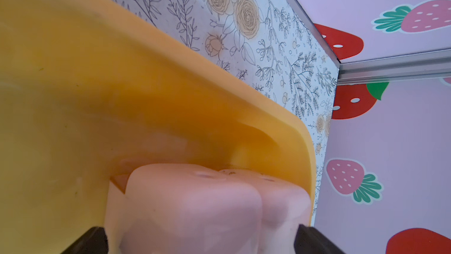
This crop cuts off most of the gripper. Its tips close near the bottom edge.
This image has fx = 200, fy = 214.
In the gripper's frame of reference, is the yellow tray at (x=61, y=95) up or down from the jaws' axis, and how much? 55 mm up
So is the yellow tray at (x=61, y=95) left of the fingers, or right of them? left
